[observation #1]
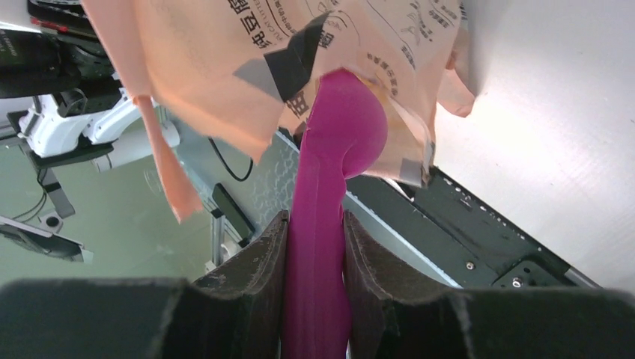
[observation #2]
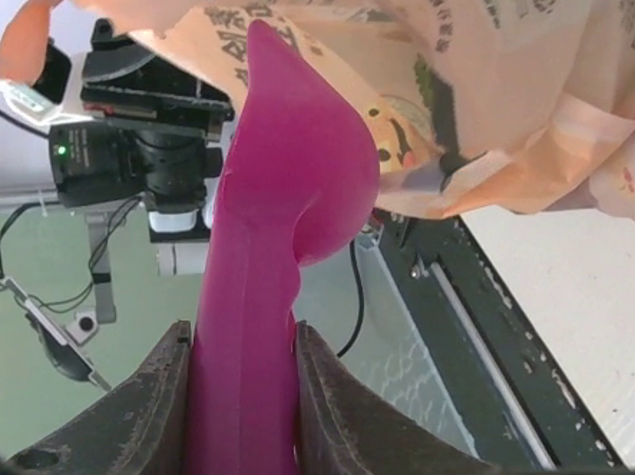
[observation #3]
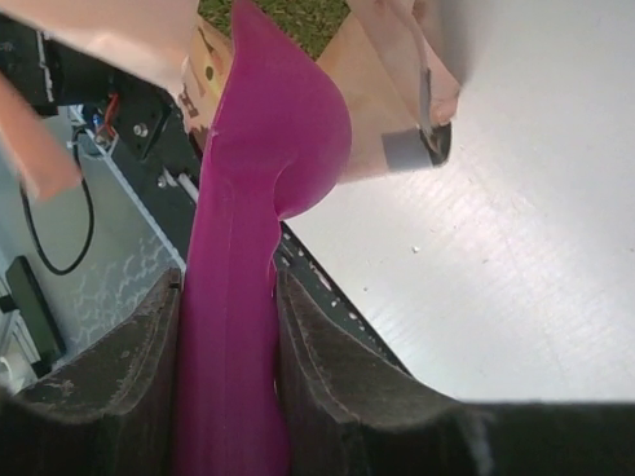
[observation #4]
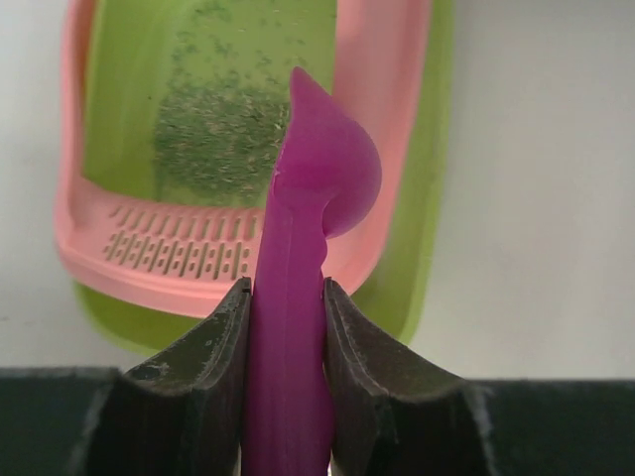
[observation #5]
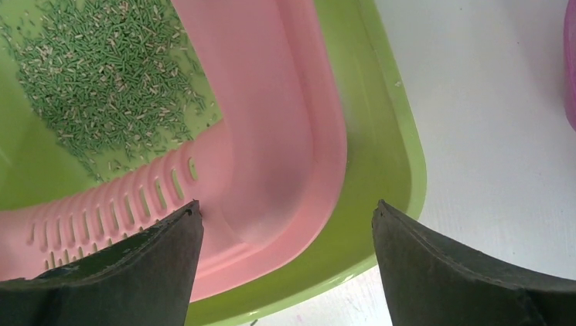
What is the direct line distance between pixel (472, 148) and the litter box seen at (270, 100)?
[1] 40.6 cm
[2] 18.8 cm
2
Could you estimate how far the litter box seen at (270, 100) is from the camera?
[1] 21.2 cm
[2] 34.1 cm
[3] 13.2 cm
3
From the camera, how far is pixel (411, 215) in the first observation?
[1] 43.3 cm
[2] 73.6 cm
1
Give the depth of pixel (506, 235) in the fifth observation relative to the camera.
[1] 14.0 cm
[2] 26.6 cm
2
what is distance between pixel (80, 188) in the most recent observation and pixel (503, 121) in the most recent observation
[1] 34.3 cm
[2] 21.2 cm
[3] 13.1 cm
1
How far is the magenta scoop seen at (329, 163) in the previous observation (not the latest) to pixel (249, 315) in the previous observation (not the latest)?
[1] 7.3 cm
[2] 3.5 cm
1
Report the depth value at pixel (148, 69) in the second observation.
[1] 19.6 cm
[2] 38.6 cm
2
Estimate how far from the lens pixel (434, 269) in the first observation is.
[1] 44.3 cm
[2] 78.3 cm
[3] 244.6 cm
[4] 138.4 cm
1
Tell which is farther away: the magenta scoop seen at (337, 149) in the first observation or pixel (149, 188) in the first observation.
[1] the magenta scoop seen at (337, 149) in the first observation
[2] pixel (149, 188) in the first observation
2
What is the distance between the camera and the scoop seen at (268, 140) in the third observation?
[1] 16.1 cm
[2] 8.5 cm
1
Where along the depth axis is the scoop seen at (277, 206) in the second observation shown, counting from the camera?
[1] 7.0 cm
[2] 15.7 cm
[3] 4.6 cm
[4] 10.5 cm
2
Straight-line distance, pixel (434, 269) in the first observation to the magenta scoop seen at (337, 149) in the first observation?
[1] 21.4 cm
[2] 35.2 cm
2
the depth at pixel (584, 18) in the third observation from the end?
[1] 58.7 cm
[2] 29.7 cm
2
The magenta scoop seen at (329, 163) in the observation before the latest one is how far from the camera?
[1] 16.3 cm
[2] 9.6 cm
1
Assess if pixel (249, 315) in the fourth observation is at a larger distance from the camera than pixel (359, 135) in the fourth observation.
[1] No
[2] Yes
1
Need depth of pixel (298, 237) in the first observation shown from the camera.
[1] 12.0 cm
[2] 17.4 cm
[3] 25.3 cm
1
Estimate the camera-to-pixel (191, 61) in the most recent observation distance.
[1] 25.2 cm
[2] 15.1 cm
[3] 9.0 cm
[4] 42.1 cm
1
